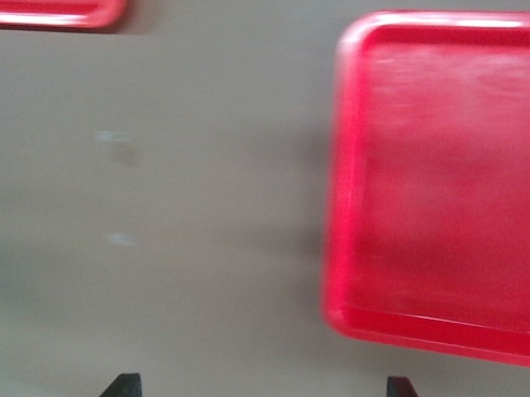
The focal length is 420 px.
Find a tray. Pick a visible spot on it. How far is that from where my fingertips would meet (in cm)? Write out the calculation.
Where the fingertips would meet: at (268, 385), depth ≈ 16.4 cm
Tray: at (470, 183), depth ≈ 41.4 cm
Forward = object depth - fingertip depth = 41.4 - 16.4 = 25.0 cm
Right of the fingertips ≈ 18.5 cm
Down from the fingertips ≈ -11.0 cm
Distance = √(forward² + right² + down²) = √(25.0² + 18.5² + (-11.0)²) = 33.0 cm
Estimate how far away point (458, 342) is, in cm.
45.1
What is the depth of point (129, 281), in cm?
55.8
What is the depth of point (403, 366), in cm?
50.6
